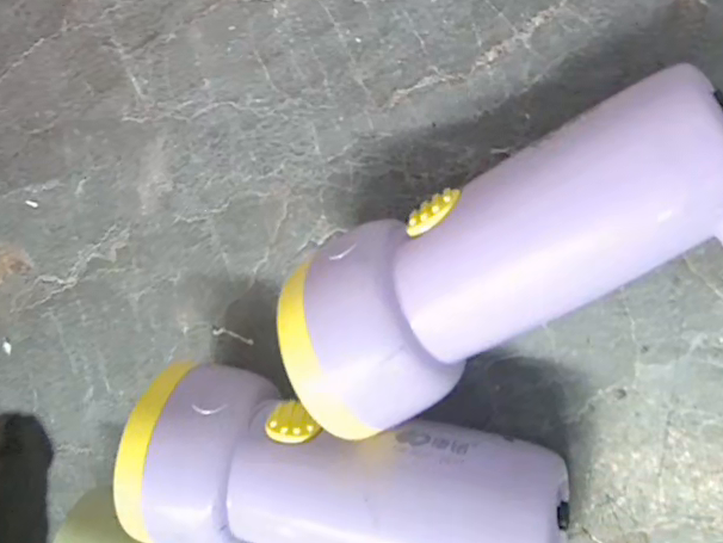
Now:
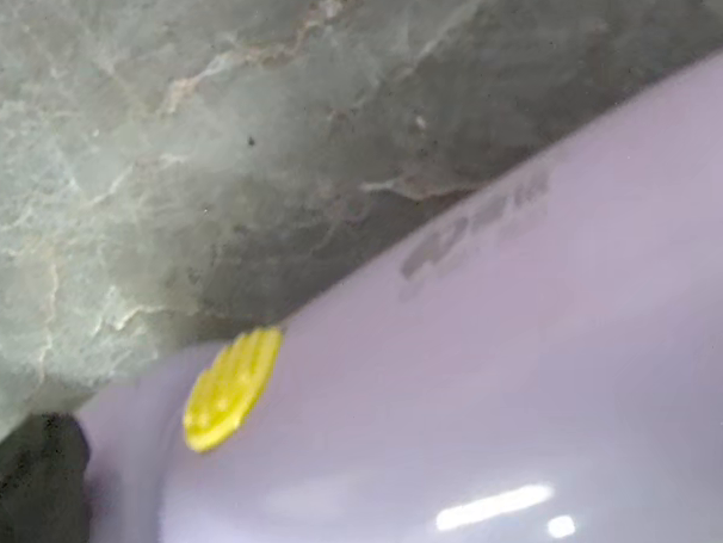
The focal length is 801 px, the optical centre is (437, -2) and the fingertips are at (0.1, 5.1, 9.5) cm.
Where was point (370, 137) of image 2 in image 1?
[500, 124]
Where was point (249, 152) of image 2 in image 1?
[431, 131]
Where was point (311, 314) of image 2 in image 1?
[477, 180]
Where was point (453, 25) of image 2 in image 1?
[551, 67]
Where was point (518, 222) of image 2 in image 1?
[582, 129]
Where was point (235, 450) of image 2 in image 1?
[438, 232]
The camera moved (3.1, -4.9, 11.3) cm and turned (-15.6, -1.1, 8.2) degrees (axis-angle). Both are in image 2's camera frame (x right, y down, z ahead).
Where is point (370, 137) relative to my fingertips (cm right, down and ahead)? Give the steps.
Same point in image 1: (500, 124)
Lens distortion: small
With the camera's turn undone = (500, 124) rotated by (15.6, 1.1, -8.2) degrees = (517, -106)
Shift in y = -106 - 137 = -243 px
Pixels from centre = -106 - (-2) = -104 px
Depth = (focal length * move down - pixels from centre * move ahead) / shift = (801 * (-4.9) - (-104) * 11.3) / (-243) = (-3924.9 - (-1175.2)) / (-243) = -2749.7 / (-243) = 11.3 cm
Right of the camera: about -1.0 cm
Down from the camera: about 1.8 cm
From the fingertips = (right, down, depth) - fingertips = (-1.0, 1.8, 11.3) - (0.1, 5.1, 9.5) = (-1.1, -3.3, 1.8) cm
Would the fingertips close on that exact spot? no
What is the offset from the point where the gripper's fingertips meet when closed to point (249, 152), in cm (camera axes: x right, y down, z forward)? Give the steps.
Same point in image 1: (431, 131)
Lens distortion: small
With the camera's turn undone = (431, 131) rotated by (15.6, 1.1, -8.2) degrees = (450, -89)
Shift in y = -89 - 152 = -241 px
Pixels from centre = -89 - (-2) = -87 px
Depth = (focal length * move down - pixels from centre * move ahead) / shift = (801 * (-4.9) - (-87) * 11.3) / (-241) = (-3924.9 - (-983.1)) / (-241) = -2941.8 / (-241) = 12.2 cm
Right of the camera: about -2.9 cm
Down from the camera: about 2.2 cm
From the fingertips = (right, down, depth) - fingertips = (-2.9, 2.2, 12.2) - (0.1, 5.1, 9.5) = (-3.0, -2.9, 2.7) cm
Would the fingertips close on that exact spot? no
